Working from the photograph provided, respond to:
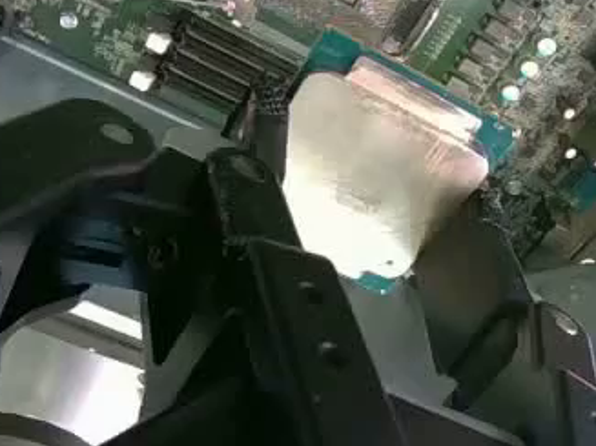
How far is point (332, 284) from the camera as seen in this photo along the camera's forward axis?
0.091m

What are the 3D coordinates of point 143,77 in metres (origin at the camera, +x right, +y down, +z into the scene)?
(-0.068, -0.065, 0.321)

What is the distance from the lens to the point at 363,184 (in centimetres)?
14.7

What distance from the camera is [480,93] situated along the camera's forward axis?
1.099 feet

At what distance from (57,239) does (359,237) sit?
0.070m

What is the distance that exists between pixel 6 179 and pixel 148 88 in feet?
0.810

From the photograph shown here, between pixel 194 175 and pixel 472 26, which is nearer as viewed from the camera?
pixel 194 175

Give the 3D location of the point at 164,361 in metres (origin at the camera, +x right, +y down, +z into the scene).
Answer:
(-0.019, 0.020, 0.103)

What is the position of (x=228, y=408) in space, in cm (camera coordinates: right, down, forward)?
(-0.7, 2.0, 7.8)

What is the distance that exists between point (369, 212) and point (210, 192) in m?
0.051

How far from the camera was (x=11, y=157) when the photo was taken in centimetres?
9.0

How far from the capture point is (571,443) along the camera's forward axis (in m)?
0.085

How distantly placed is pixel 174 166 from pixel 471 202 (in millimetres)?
65

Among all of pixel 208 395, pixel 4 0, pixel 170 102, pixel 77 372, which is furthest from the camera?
pixel 77 372

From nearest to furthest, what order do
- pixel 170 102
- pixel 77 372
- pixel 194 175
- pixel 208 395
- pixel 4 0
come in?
pixel 208 395
pixel 194 175
pixel 4 0
pixel 170 102
pixel 77 372

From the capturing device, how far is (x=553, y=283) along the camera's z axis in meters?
0.330

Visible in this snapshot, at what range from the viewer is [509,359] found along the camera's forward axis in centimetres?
11.5

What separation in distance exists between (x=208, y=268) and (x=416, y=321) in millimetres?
234

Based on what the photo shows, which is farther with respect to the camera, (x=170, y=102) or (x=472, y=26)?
(x=170, y=102)

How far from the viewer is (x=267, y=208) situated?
10.7 cm

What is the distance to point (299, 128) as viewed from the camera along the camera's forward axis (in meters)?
0.144

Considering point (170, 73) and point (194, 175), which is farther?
point (170, 73)
